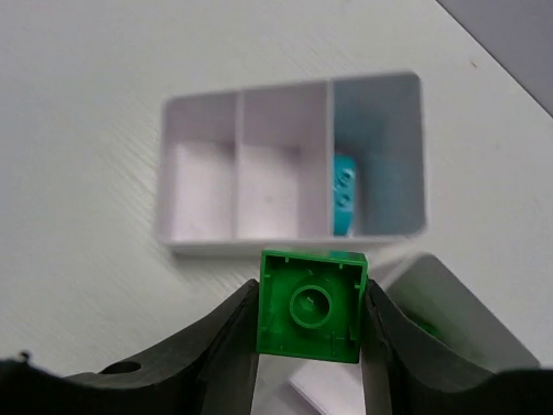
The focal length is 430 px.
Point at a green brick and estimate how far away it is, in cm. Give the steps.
Pixel: (311, 290)
Endpoints: (306, 356), (315, 252)
Span in the image = √((315 − 306)² + (356 − 252)²) = 104 px
Real span ≈ 3.1 cm
Depth = focal length × real span ÷ span in the image = 430 × 3.1 ÷ 104 = 12.8 cm
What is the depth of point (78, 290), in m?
0.305
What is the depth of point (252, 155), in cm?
34.4
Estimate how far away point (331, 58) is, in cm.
37.5
